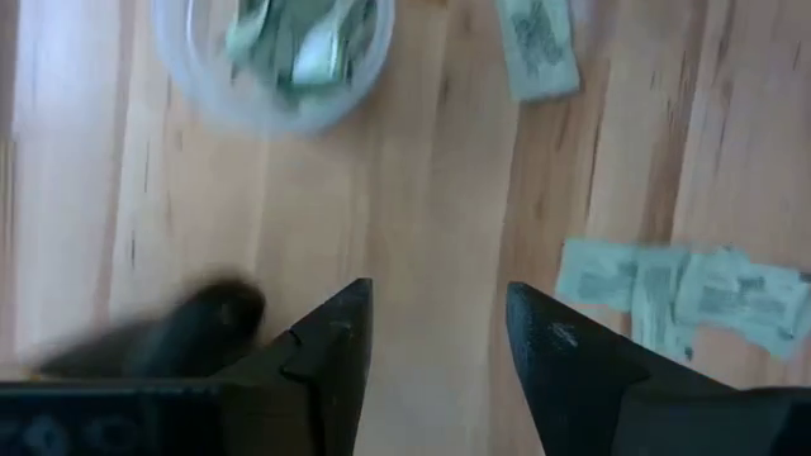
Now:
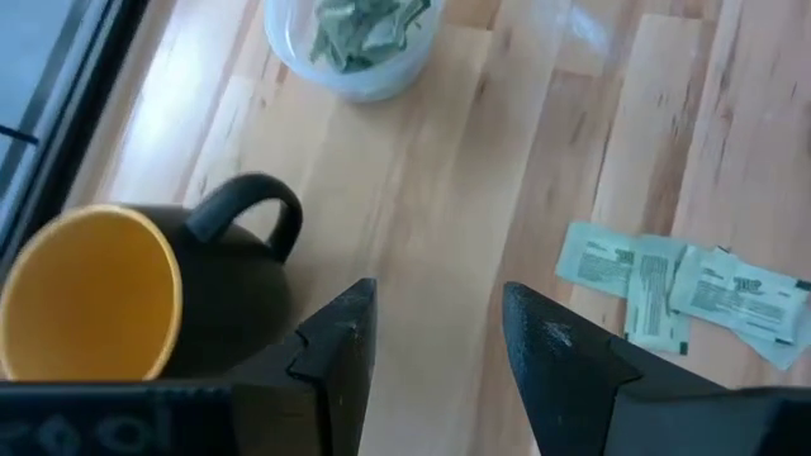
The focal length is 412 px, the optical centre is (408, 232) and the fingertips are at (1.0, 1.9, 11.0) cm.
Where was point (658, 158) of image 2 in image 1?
[654, 151]
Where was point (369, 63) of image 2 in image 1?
[307, 92]
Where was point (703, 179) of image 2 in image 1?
[703, 169]
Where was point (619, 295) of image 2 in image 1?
[623, 310]
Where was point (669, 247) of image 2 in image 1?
[671, 254]
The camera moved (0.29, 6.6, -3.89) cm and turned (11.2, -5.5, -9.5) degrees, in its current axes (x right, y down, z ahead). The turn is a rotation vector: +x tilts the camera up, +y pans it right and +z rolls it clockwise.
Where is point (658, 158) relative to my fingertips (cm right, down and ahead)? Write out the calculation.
In image 1: (654, 151)
Lens distortion: small
Corrected for the turn = (654, 151) rotated by (-11.2, 5.5, 9.5) degrees = (712, 277)
Disparity in y = 277 - 158 = 119 px
Pixels from centre = 277 - 232 = 45 px
Depth = (focal length * move down - pixels from centre * move ahead) / disparity = (412 * 6.6 - 45 * (-3.89)) / 119 = (2719.2 - (-175.05)) / 119 = 2894.25 / 119 = 24.3 cm
Right of the camera ≈ 14.9 cm
Down from the camera ≈ -4.4 cm
Offset = (right, down, depth) - fingertips = (14.9, -4.4, 24.3) - (1.0, 1.9, 11.0) = (13.9, -6.3, 13.3) cm
Is that point where the fingertips would close? no
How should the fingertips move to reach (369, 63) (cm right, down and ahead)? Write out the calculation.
In image 1: (307, 92)
Lens distortion: small
Corrected for the turn = (307, 92) rotated by (-11.2, 5.5, 9.5) degrees = (368, 168)
Disparity in y = 168 - 63 = 105 px
Pixels from centre = 168 - 232 = -64 px
Depth = (focal length * move down - pixels from centre * move ahead) / disparity = (412 * 6.6 - (-64) * (-3.89)) / 105 = (2719.2 - 248.96) / 105 = 2470.24 / 105 = 23.5 cm
Right of the camera = (x - centre x) * depth / focal length = (369 - 408) * 23.5 / 412 = -2.2 cm
Down from the camera = (y - centre y) * depth / focal length = (63 - 232) * 23.5 / 412 = -9.6 cm
Offset = (right, down, depth) - fingertips = (-2.2, -9.6, 23.5) - (1.0, 1.9, 11.0) = (-3.2, -11.5, 12.5) cm
Is that point where the fingertips would close? no
